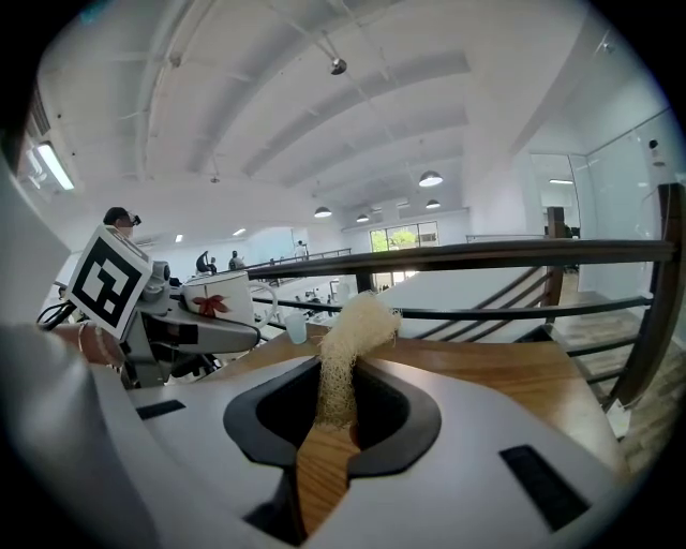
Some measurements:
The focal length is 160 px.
- Check whether the distance from the camera to the spot at pixel (242,324) is below 0.2 metres. Return a boolean.
- True
- distance camera the spot at pixel (421,163)
- 3.47 metres
- Estimate the distance from the camera to the spot at pixel (322,410).
- 0.09 metres
